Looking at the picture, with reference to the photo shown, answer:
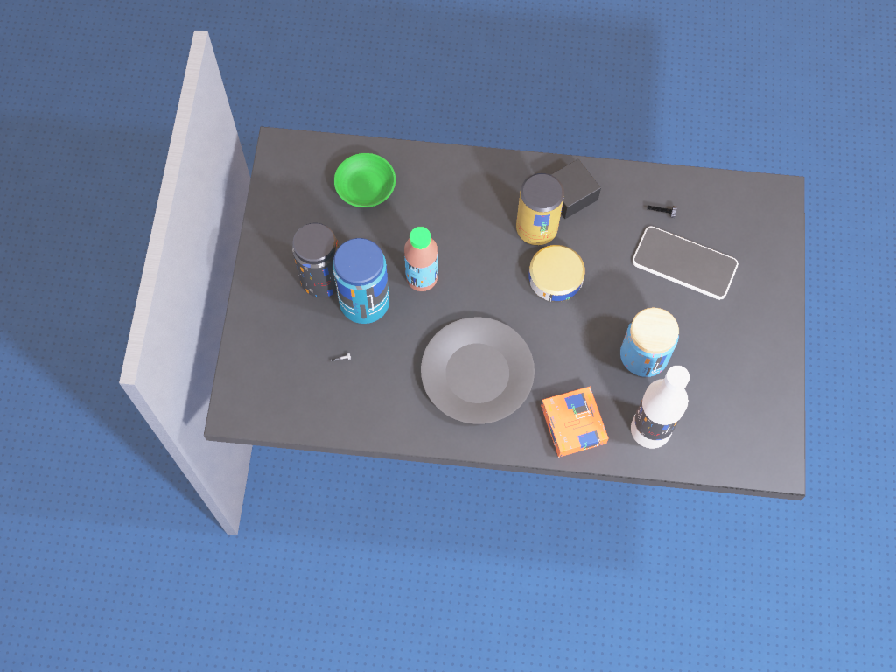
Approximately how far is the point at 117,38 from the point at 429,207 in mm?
1245

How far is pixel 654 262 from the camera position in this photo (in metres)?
1.958

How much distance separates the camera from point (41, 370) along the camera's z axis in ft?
8.480

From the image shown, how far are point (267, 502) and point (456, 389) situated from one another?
74.9cm

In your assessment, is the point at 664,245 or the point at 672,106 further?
the point at 672,106

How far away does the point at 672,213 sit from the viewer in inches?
77.98

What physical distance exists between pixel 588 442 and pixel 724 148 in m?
1.190

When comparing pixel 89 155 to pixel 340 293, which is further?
pixel 89 155

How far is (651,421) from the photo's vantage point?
1.752 meters

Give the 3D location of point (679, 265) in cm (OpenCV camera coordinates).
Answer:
(36.1, -11.0, 195.6)

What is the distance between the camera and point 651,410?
172.7 cm

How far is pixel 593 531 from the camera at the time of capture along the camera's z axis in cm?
246.5

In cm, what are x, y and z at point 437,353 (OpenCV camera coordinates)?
(-1.7, 2.6, 189.5)

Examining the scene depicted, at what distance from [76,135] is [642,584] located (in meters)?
1.565

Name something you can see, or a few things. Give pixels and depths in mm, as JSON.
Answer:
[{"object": "plate", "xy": [477, 370], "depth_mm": 1894}]

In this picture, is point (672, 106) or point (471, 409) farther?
point (672, 106)

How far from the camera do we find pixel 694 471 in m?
1.842

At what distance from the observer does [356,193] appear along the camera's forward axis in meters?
2.005
